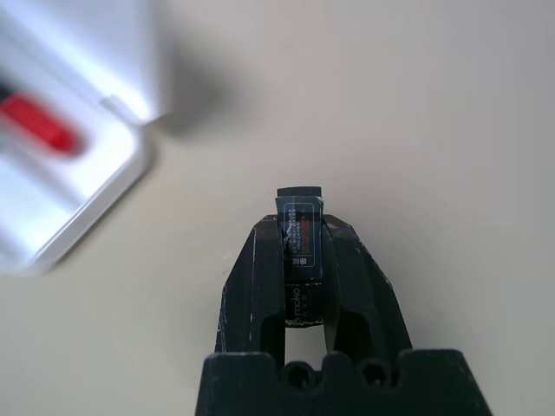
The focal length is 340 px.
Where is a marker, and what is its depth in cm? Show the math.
Position in the image: (18, 108)
Opposite edges: (27, 131), (43, 109)
Size in the image = sqrt((43 - 27)^2 + (131 - 109)^2) = 27 px
Physical size: about 1.3 cm
Depth = focal length * physical size / size in the image = 340 * 1.3 / 27 = 16.4 cm
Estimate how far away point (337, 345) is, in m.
0.083
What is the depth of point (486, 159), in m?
0.192
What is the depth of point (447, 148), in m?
0.191
